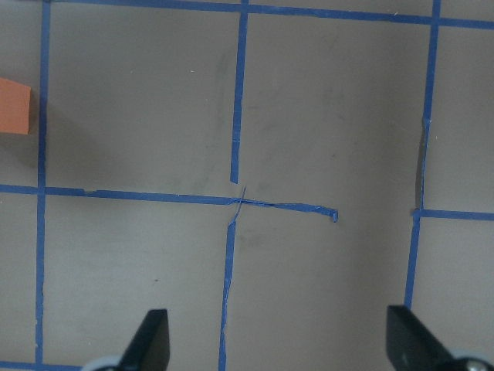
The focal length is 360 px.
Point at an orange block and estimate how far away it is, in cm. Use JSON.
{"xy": [14, 94], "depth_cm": 41.3}
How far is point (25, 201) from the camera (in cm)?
45.3
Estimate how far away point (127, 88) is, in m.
0.441
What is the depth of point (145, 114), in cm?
44.4
